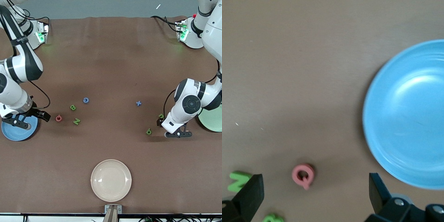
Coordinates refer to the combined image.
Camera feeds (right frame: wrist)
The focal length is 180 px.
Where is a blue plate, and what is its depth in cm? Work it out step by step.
Pixel: (428, 116)
Edges: (418, 44), (418, 187)
Size in the image = 187 - 44 = 143 px
Actual size ≈ 19.3 cm
Distance = focal length × actual size / size in the image = 180 × 19.3 / 143 = 24.3 cm
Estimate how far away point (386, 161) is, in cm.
24.9
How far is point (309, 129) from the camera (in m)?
0.271
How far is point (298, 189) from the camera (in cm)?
28.3
